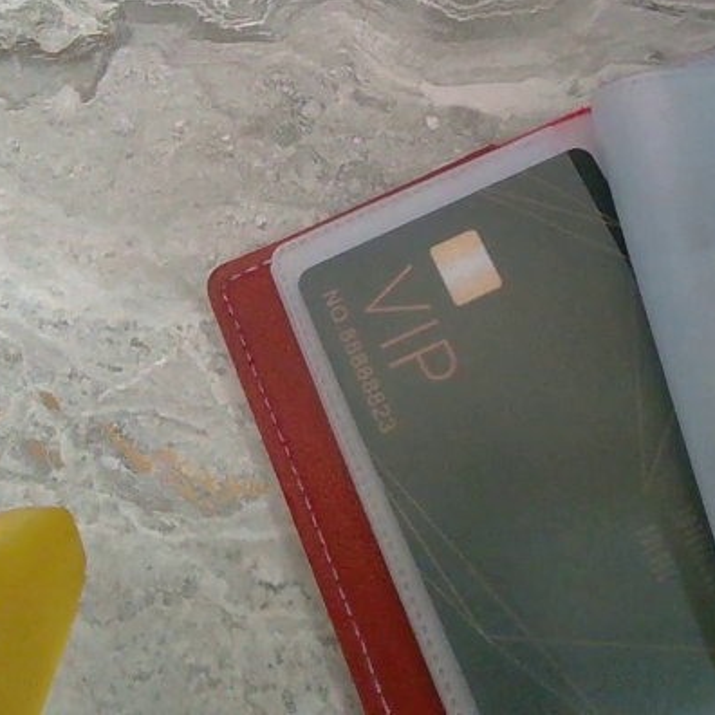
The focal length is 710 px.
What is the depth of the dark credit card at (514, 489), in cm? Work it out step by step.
Physical size ≈ 4.4 cm
Endpoints: (404, 535), (676, 422)
Size in pixels = √((676 - 404)² + (535 - 422)²) = 295 px
Distance = focal length × physical size / size in pixels = 710 × 4.4 / 295 = 10.6 cm
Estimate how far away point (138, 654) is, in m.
0.118
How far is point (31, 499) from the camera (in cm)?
12.7
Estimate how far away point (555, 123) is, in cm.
12.4
